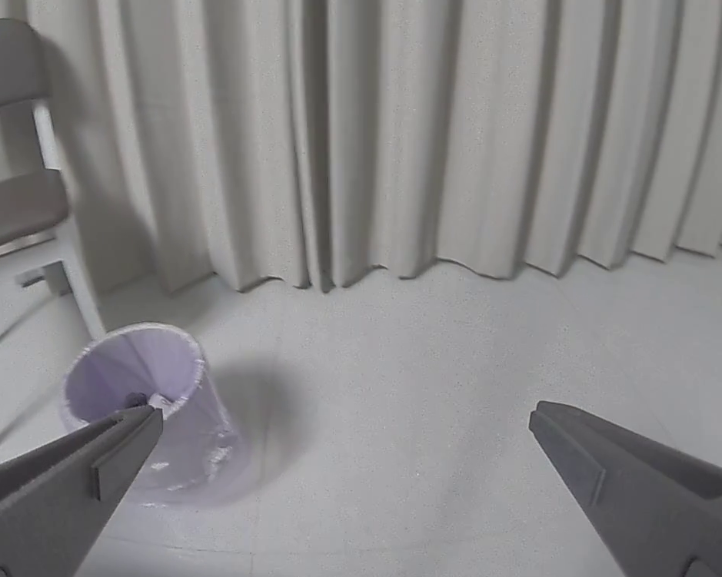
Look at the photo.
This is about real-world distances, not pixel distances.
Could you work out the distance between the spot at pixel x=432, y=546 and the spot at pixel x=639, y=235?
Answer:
1.067 m
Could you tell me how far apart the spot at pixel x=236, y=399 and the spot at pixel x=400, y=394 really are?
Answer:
0.339 m
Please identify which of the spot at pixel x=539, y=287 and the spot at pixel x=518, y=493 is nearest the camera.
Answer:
the spot at pixel x=518, y=493
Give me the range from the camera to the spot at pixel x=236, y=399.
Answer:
0.810 m
